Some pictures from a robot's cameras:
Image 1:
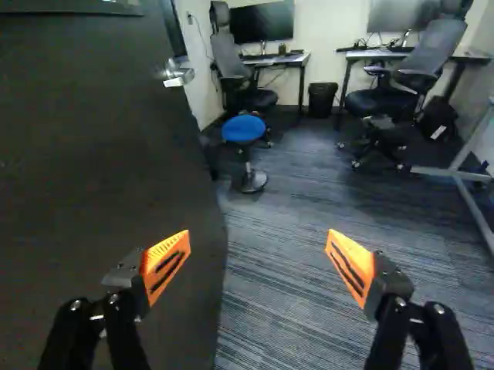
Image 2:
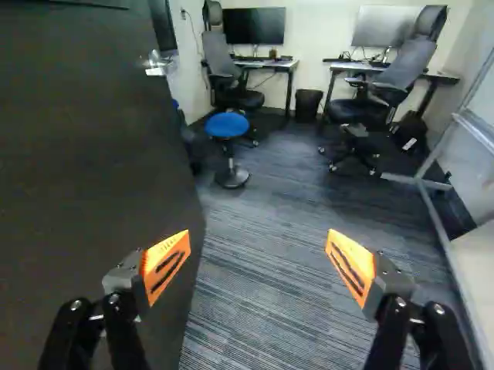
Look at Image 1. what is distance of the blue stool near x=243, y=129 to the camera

1.27 meters

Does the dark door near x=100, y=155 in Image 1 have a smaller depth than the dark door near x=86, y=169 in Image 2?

yes

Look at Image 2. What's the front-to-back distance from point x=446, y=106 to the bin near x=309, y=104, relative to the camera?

0.71 meters

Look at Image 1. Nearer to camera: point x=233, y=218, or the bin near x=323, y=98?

point x=233, y=218

